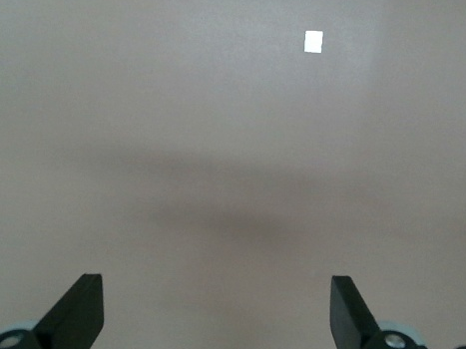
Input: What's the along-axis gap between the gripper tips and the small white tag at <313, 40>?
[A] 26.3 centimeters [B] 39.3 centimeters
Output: B
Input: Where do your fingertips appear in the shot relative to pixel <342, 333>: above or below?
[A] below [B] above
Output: B
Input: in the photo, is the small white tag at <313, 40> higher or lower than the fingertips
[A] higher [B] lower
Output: A
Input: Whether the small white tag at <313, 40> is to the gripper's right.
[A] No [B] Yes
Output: B
